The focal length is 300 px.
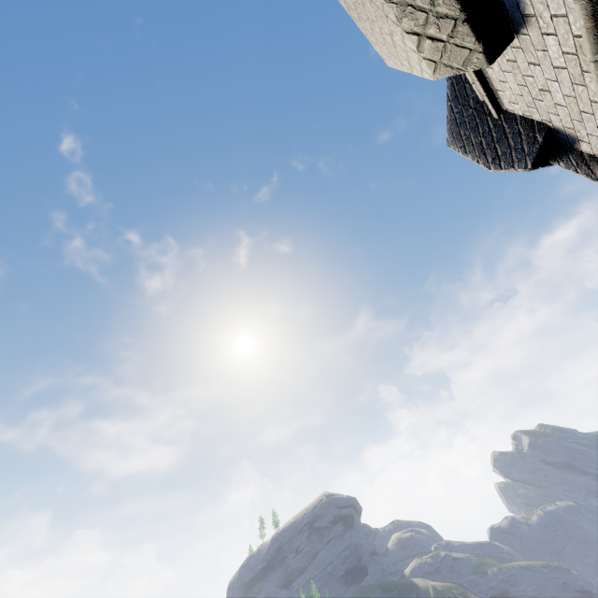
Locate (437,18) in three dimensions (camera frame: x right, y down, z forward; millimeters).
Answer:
(1292, -2615, 2785)

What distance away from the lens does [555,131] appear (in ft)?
12.0

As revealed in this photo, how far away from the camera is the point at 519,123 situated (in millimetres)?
3977

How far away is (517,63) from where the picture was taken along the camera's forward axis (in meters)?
3.14

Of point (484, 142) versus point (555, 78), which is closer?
point (555, 78)

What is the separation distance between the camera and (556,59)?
2703mm

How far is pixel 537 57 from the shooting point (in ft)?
9.37

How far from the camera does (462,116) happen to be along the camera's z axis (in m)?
4.88

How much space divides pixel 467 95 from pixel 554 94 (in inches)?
73.7

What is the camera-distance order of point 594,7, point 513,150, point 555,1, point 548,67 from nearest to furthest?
point 594,7 < point 555,1 < point 548,67 < point 513,150

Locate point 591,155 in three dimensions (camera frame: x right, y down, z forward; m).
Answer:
(3.42, -1.67, 3.49)

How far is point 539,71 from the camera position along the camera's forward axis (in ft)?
9.82

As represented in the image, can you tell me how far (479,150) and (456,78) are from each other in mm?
1241

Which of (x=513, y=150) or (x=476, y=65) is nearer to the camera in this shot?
(x=476, y=65)

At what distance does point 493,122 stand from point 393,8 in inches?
94.3

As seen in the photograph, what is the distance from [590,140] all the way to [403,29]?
239cm

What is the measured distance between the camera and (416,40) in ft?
10.3

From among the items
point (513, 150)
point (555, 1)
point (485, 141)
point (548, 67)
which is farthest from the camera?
point (485, 141)

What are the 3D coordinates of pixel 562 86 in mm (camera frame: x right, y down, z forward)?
(2581, -2086, 2934)

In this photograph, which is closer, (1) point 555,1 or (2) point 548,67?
(1) point 555,1

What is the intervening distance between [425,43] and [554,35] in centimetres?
112

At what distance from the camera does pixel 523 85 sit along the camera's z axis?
3369 millimetres

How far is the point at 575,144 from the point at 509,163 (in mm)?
761
